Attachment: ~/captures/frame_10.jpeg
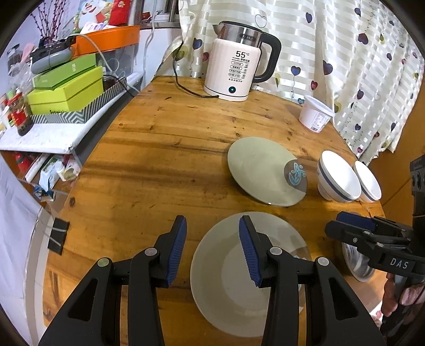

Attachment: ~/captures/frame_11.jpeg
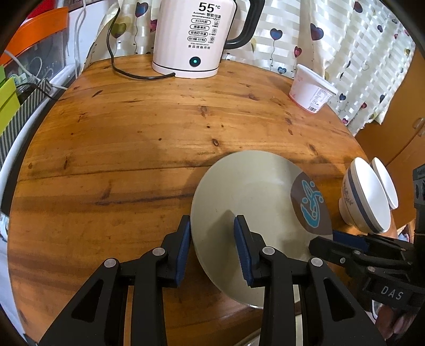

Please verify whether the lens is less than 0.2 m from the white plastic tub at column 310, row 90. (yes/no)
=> No
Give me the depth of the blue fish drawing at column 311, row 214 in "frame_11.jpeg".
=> Its depth is about 0.143 m.
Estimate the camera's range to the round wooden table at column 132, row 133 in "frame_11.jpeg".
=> I'd say 0.164 m.
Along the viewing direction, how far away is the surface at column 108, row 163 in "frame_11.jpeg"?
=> Depth: 0.138 m.
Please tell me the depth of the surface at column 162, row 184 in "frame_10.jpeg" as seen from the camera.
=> That's 0.222 m.
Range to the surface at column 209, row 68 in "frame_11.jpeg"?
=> That's 0.261 m.
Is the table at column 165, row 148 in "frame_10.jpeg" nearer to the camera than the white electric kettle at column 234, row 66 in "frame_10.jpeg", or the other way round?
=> The table is in front.
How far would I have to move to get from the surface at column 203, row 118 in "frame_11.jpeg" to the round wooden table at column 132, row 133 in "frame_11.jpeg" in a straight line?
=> Estimated: 0.092 m.
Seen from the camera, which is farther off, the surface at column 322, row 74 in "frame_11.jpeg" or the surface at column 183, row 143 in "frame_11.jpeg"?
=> The surface at column 322, row 74 in "frame_11.jpeg" is further away.
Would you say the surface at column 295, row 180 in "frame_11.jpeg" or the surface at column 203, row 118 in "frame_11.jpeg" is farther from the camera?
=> The surface at column 203, row 118 in "frame_11.jpeg" is the more distant one.
